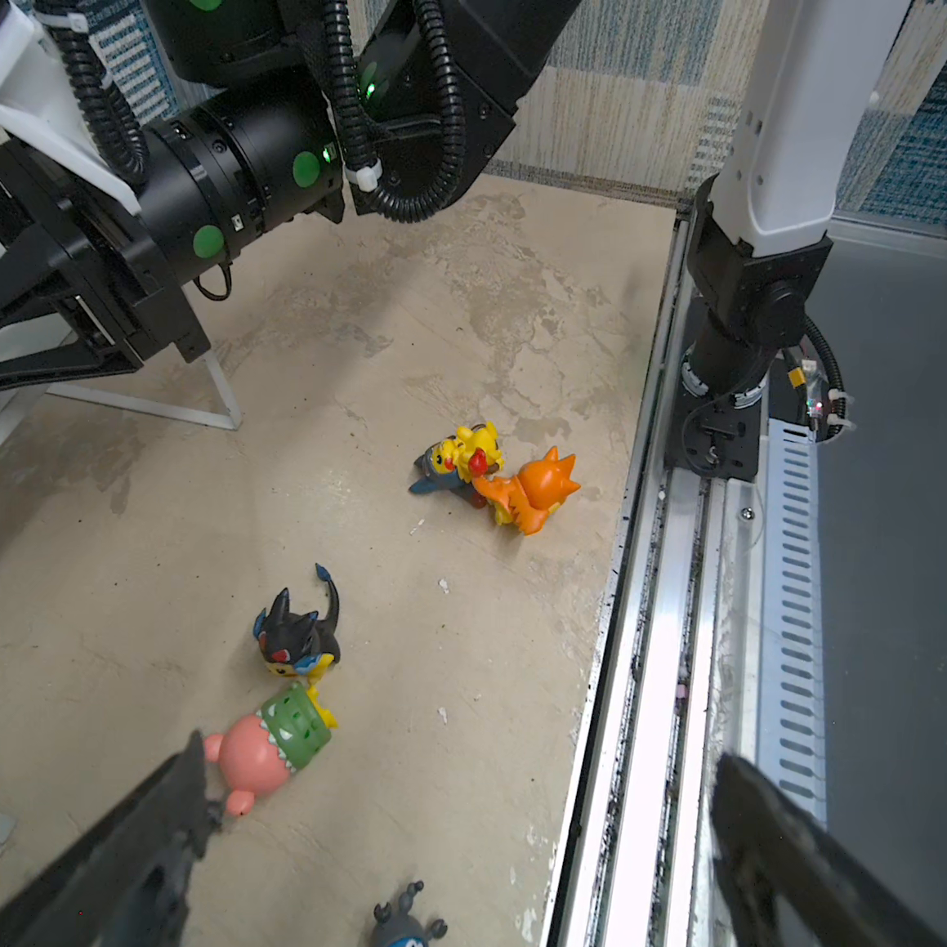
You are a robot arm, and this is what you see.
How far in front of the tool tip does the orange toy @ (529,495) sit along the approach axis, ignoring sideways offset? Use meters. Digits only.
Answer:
0.282
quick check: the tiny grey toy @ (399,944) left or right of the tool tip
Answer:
left
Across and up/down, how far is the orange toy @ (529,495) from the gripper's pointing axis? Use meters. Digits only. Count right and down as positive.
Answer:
[0.052, 0.101]
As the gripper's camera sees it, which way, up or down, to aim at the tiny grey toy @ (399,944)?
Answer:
down
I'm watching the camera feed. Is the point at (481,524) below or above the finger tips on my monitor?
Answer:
above
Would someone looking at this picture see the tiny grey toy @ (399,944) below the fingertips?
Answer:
yes
